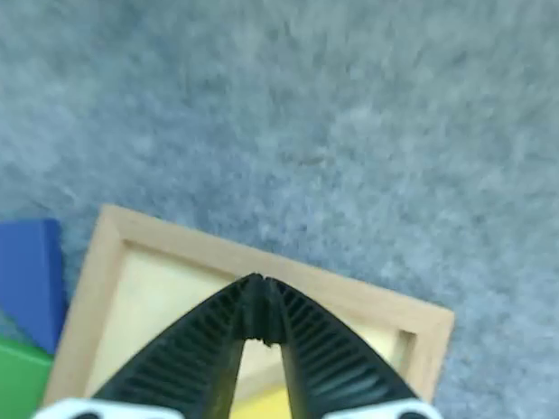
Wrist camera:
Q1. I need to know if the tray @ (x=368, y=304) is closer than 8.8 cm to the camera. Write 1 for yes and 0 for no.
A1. 0

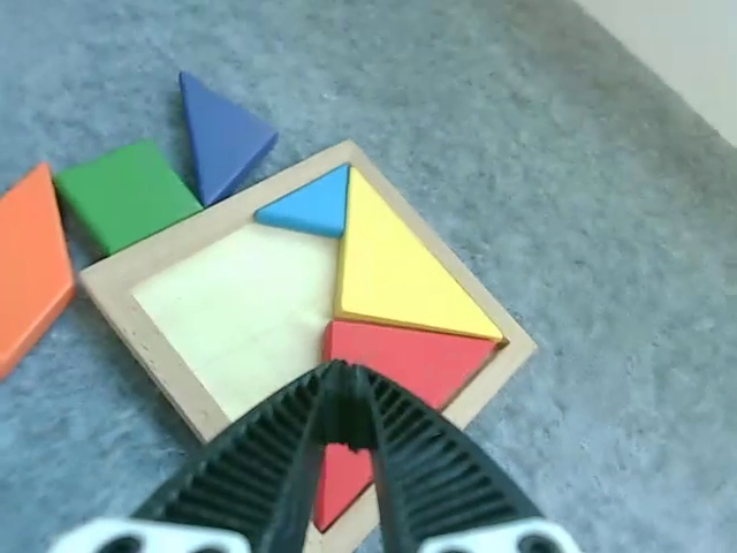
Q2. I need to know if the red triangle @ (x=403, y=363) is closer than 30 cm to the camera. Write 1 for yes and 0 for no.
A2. 1

